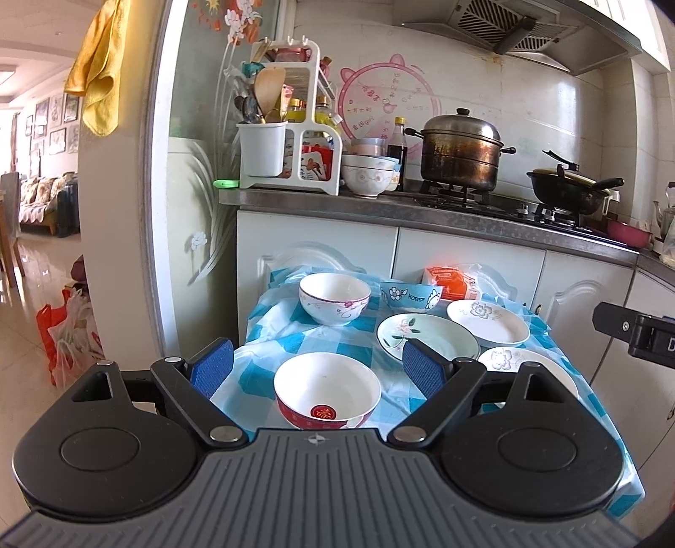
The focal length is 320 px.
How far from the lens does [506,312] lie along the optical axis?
0.58 meters

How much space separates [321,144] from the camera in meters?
0.69

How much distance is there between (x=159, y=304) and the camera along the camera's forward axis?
59.2 centimetres

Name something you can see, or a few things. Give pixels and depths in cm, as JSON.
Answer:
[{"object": "red-banded bowl", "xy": [327, 394], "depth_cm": 35.2}, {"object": "checked tablecloth", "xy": [270, 337], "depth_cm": 46.6}]

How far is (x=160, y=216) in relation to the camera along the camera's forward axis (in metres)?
0.55

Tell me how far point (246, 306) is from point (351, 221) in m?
0.38

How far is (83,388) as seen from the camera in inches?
2.63

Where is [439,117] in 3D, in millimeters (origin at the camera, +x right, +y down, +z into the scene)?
(348, -436, 802)

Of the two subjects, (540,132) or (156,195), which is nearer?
(156,195)

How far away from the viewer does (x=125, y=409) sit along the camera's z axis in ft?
0.20

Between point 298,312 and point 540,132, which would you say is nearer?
point 298,312

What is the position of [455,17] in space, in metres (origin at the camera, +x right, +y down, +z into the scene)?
(0.504, -0.930, 0.814)

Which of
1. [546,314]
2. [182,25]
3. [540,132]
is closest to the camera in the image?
[182,25]

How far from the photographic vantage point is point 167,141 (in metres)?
0.53

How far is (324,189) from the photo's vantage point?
70.9cm

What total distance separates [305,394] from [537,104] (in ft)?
4.45

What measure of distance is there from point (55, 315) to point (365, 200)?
1.34m

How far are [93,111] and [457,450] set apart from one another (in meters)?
0.71
